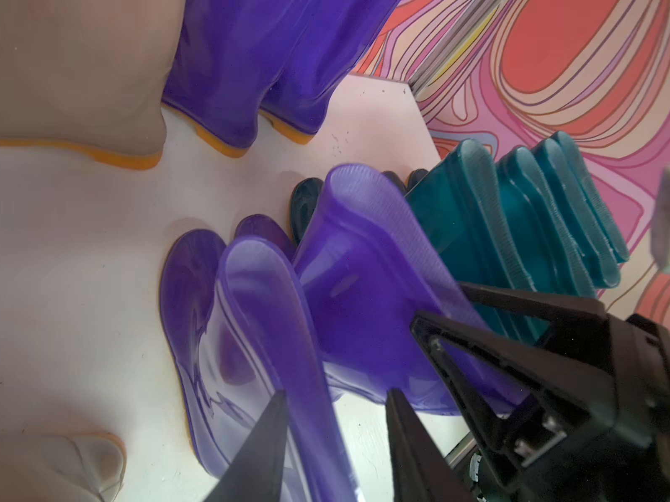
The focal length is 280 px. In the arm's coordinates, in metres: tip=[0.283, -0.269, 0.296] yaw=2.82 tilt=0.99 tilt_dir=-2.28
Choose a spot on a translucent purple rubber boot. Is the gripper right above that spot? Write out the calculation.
Translucent purple rubber boot: pixel (373, 274)
Where the gripper would land: (320, 403)
Gap right in the picture ≈ 0.049 m
Gap up in the picture ≈ 0.063 m
Picture right, in the arm's axes = (cos(yaw), sin(yaw)) = (cos(2.82), sin(2.82)) = (-0.949, 0.316)
Picture up, in the arm's axes = (-sin(yaw), cos(yaw)) = (-0.316, -0.949)
Move = gap right × picture right + gap up × picture up = 0.049 × (-0.949, 0.316) + 0.063 × (-0.316, -0.949) = (-0.066, -0.044) m
Goal = tip + move = (0.283, -0.269) + (-0.066, -0.044) = (0.217, -0.313) m
Length of the move = √((-0.066)² + (-0.044)²) = 0.079 m
Lined up (within 0.02 m)? 0.079 ≥ 0.02, so no
